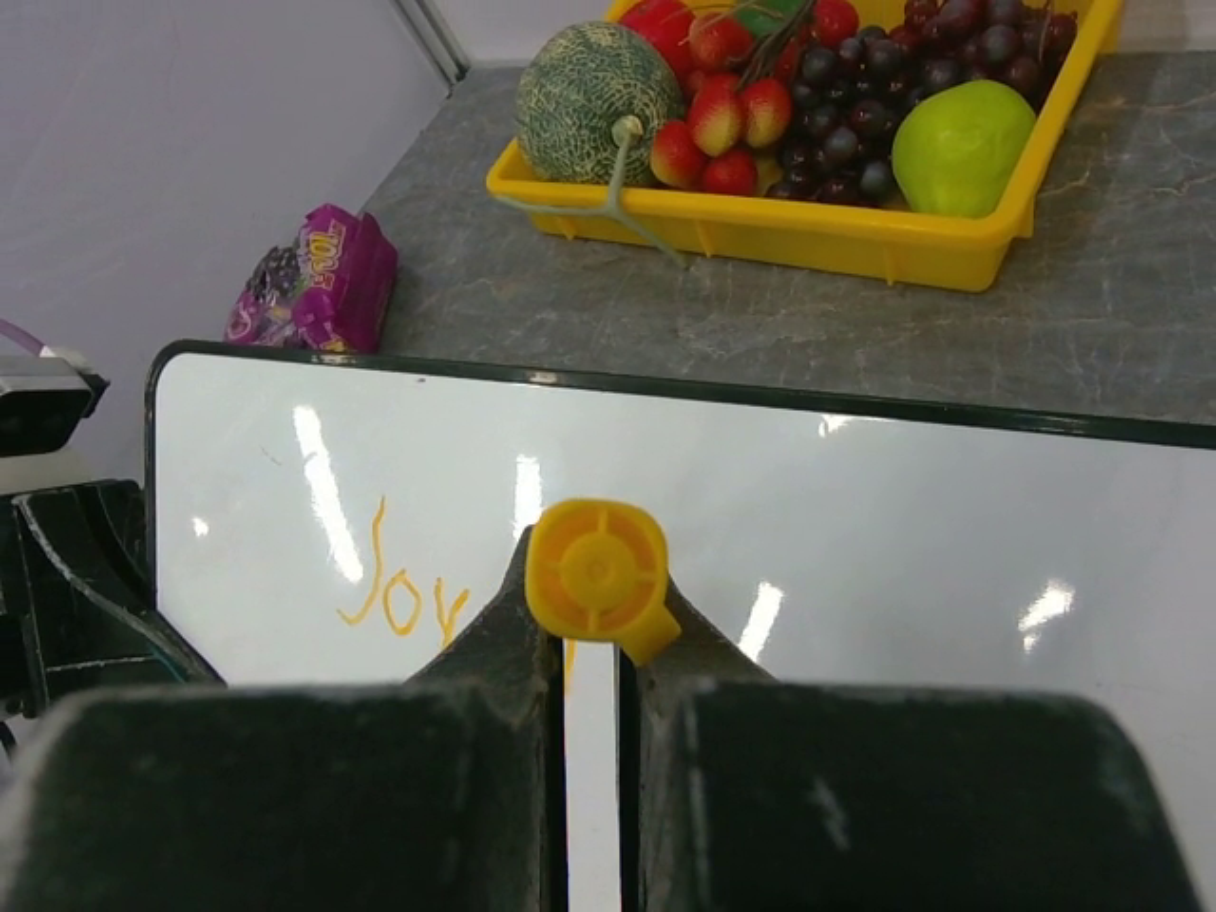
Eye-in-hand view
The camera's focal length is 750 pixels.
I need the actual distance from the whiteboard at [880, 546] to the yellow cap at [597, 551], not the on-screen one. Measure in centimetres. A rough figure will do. approx. 14 centimetres
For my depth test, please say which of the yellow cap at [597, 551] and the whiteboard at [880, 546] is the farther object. the whiteboard
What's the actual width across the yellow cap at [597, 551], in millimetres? approx. 15 millimetres
